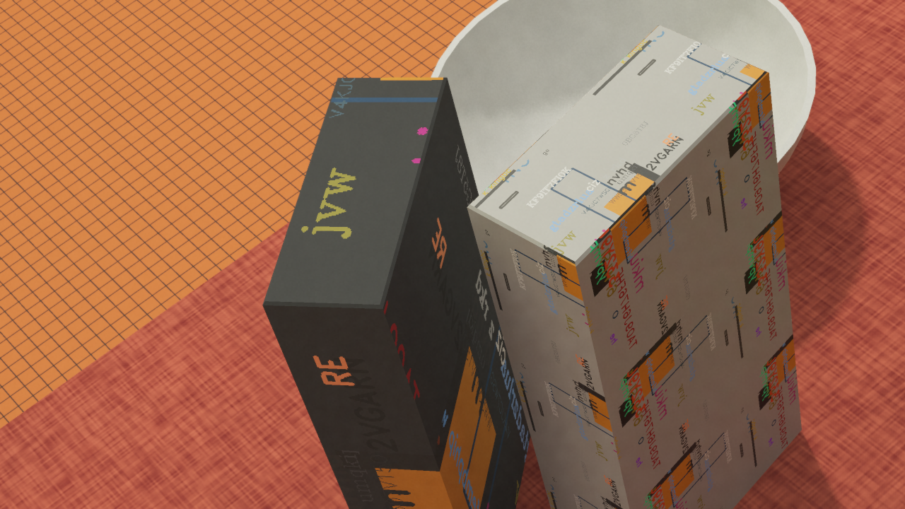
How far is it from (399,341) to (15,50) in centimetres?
158.2

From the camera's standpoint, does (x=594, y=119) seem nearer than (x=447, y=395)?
Yes

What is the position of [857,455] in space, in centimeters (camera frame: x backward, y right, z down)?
(-63.4, 14.0, 6.9)

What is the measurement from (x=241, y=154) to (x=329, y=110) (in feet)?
4.224

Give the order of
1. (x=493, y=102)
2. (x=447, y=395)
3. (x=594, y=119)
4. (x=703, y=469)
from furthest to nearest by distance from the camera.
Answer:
(x=493, y=102) → (x=703, y=469) → (x=447, y=395) → (x=594, y=119)

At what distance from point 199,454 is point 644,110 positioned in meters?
0.256

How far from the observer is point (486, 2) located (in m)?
1.903

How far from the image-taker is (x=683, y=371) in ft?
1.826

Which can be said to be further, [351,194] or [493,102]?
[493,102]

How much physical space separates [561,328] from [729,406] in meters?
0.100

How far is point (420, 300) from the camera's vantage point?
0.528 meters

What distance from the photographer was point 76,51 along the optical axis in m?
1.982

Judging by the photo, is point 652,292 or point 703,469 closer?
point 652,292

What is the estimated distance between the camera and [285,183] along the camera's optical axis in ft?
5.855

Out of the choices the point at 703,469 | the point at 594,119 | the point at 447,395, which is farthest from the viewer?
the point at 703,469

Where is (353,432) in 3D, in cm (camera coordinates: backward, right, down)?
(-54.4, -2.9, 5.3)

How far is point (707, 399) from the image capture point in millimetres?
577

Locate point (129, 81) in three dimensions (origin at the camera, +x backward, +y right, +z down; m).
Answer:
(-1.931, -0.339, -0.181)

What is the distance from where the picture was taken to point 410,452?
547 millimetres

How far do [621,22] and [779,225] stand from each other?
0.222m

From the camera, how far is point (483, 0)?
1906 millimetres

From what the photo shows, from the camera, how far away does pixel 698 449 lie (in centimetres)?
58.8

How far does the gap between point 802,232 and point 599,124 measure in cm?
21.2
